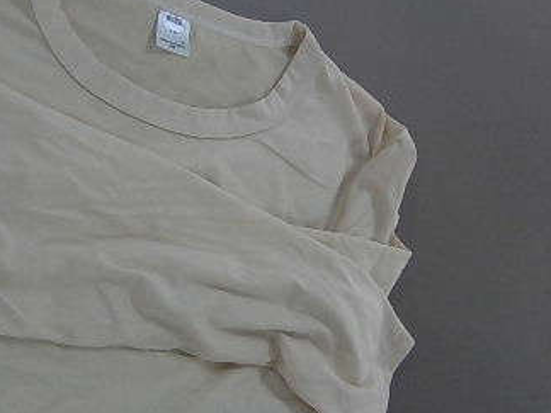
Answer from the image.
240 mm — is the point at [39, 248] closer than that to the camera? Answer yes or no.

no

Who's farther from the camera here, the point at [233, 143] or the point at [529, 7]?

the point at [529, 7]

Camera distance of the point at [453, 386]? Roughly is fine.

about 546 mm

